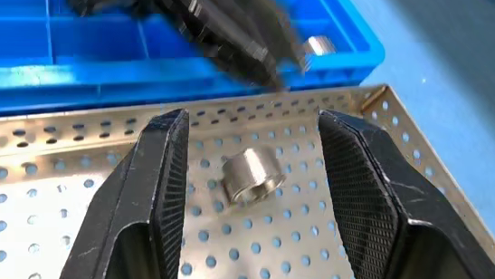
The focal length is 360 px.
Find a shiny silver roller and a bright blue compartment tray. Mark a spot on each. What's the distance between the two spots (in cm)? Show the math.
Shiny silver roller: at (252, 172), depth ≈ 21.3 cm
Bright blue compartment tray: at (25, 22), depth ≈ 21.4 cm
Gap in the image plane ≈ 16.4 cm
Depth gap = 21.4 - 21.3 = 0.1 cm
Distance = √(gap in the image plane² + depth gap²) = √(16.4² + 0.1²) = 16.4 cm
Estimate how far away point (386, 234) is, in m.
0.06
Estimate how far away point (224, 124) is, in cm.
24.5
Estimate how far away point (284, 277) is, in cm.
20.0
